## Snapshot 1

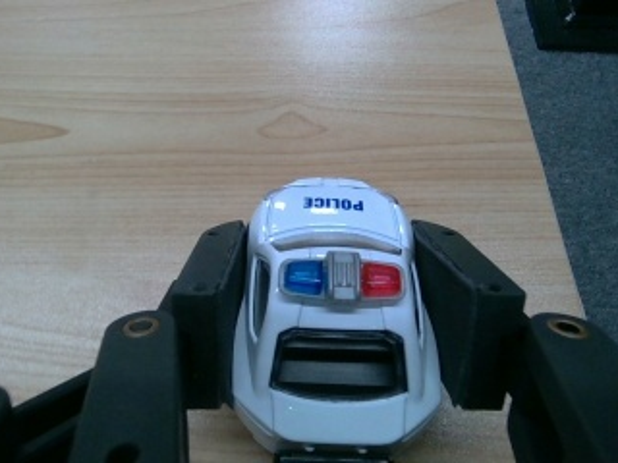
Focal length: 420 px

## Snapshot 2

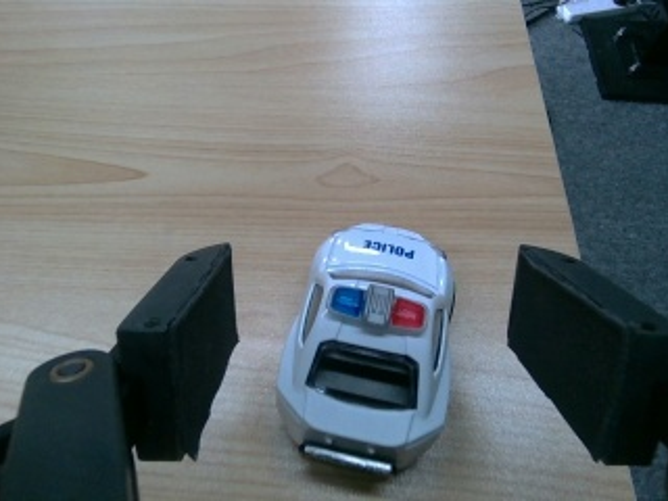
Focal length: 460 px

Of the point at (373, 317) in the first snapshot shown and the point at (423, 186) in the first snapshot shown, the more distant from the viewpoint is the point at (423, 186) in the first snapshot shown.
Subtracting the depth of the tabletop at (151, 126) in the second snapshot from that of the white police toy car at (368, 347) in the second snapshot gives -80 mm.
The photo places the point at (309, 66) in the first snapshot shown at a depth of 149 mm.
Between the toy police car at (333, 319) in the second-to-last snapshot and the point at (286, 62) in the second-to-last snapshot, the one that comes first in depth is the toy police car at (333, 319) in the second-to-last snapshot.
